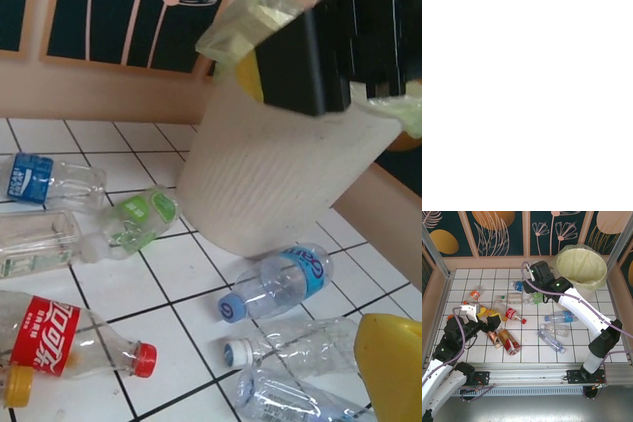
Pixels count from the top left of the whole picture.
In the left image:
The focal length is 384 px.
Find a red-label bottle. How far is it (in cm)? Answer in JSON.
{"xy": [59, 338], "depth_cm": 32.2}
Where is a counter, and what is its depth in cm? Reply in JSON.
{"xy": [174, 271], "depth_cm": 50.9}
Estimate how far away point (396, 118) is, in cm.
43.0
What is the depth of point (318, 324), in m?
0.526
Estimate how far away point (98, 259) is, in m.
0.448
